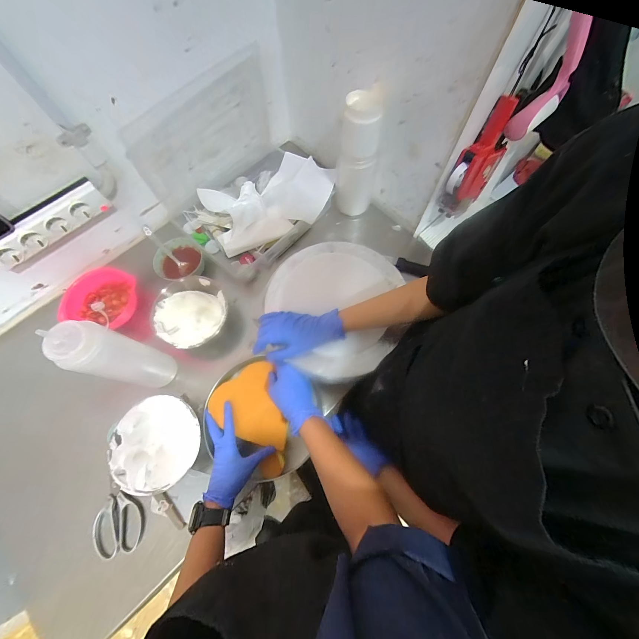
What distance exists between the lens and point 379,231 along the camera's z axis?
2.493 feet

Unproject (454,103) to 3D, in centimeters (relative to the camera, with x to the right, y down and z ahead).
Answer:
(22.9, -36.7, 47.3)

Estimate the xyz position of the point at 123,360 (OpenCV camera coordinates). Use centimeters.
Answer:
(-33.9, 7.0, 48.2)

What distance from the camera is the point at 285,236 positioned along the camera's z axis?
2.263 feet

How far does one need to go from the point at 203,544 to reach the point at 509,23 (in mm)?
815

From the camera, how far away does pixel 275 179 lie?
0.726 meters

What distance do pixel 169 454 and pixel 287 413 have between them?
259 mm

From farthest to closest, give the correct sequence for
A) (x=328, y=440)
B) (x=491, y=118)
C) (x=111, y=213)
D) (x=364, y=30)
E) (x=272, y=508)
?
(x=272, y=508) > (x=111, y=213) > (x=491, y=118) > (x=364, y=30) > (x=328, y=440)

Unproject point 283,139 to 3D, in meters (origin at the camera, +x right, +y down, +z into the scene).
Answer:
(-0.113, -0.565, 0.875)

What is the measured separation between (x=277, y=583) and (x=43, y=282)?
2.657ft

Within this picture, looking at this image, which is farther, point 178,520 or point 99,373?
point 178,520

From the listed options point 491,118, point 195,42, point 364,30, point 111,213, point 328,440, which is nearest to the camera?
point 328,440

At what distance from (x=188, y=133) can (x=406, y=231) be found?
58.0cm

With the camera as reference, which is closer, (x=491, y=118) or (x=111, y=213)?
(x=491, y=118)

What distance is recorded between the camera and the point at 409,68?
1.548ft

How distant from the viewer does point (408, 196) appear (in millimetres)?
661

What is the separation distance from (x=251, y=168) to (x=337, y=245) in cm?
42.0

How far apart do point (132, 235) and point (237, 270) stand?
0.298 metres

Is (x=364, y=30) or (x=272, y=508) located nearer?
(x=364, y=30)

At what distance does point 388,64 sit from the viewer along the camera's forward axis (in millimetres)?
611

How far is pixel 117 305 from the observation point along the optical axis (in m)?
0.671

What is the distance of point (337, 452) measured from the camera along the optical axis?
409mm

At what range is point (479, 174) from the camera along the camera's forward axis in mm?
588
